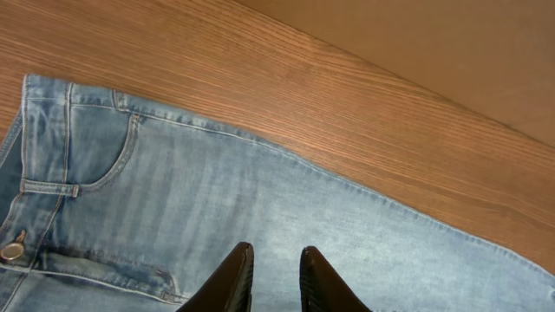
the jeans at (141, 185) L-R distance from jaws: 0.16 meters to the left
the jeans camera distance: 0.33 meters
